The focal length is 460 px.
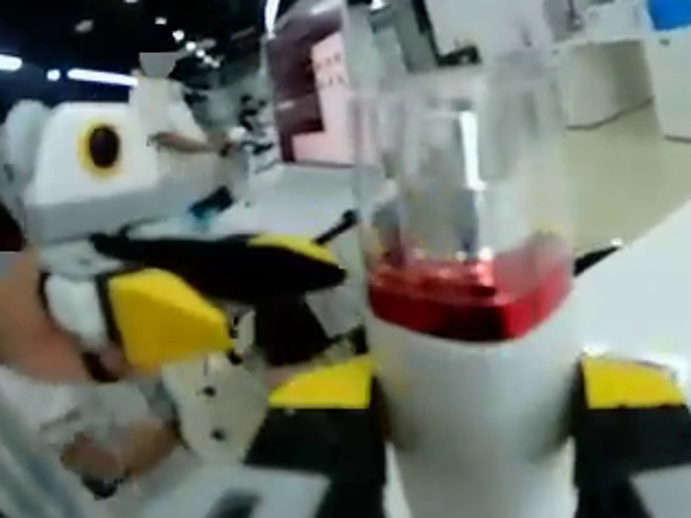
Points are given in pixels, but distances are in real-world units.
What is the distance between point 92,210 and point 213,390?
196.4 centimetres

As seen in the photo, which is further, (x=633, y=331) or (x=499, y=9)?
(x=499, y=9)

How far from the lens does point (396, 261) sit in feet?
0.268

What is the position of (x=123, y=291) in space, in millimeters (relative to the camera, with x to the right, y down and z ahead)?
(-74, 14, 139)

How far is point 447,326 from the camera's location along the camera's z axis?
78 mm

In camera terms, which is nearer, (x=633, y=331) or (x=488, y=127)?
(x=488, y=127)

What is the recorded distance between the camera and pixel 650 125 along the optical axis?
2666 mm

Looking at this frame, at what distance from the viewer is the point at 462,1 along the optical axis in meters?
3.806

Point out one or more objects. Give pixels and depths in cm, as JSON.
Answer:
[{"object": "pump bottle", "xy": [464, 405], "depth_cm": 8.2}]

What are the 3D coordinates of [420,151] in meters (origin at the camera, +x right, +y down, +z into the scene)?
(0.012, -0.017, 0.072)

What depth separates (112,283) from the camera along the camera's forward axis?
142 mm

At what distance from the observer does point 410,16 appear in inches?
191.21

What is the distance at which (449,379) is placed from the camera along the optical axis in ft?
0.268

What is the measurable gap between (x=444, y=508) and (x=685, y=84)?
9.434ft

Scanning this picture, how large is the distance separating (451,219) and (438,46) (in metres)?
5.138

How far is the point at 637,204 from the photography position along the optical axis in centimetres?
188.6

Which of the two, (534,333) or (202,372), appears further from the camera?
(202,372)

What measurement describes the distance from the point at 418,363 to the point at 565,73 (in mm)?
3603
